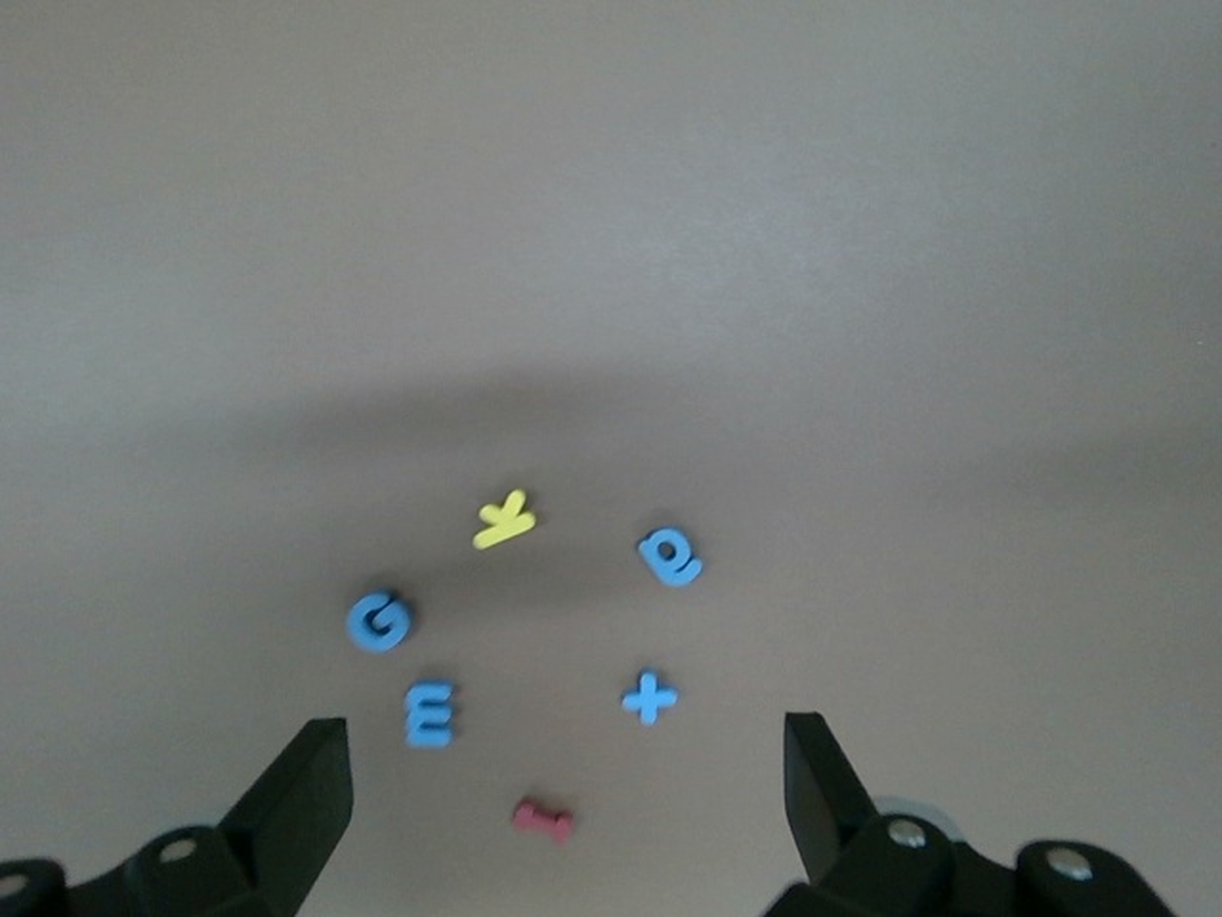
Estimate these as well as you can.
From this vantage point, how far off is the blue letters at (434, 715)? 16.1 in
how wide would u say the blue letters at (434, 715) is 1.1 in
